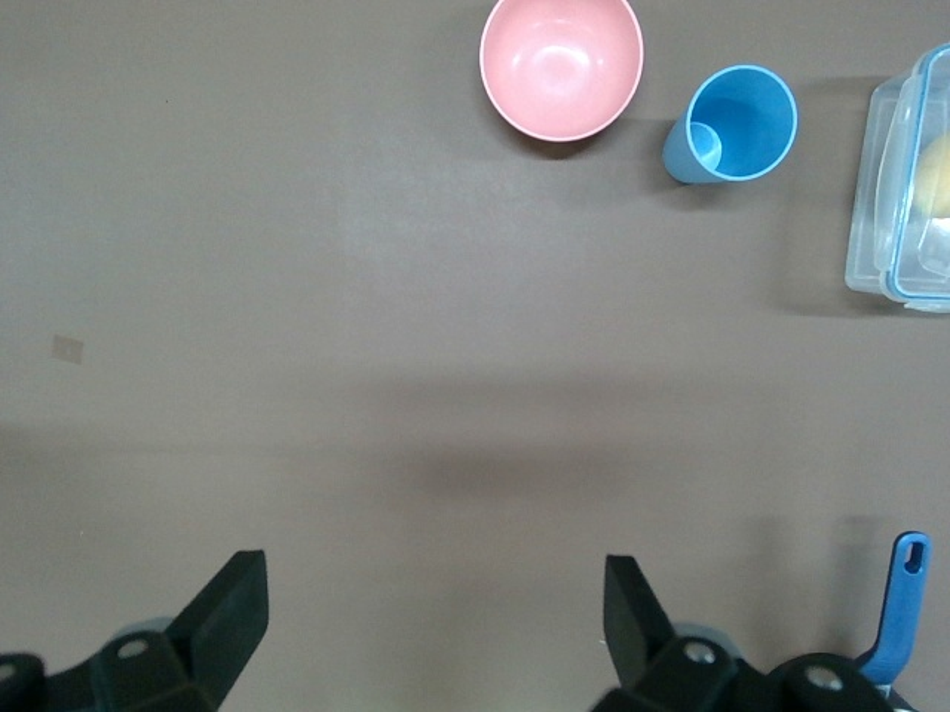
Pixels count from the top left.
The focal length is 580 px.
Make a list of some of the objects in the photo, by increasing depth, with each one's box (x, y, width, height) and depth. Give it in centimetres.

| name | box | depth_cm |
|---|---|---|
| clear plastic container | [846, 44, 104, 269] | 46.2 |
| blue plastic cup | [664, 65, 133, 119] | 48.2 |
| pink bowl | [479, 0, 165, 141] | 50.9 |

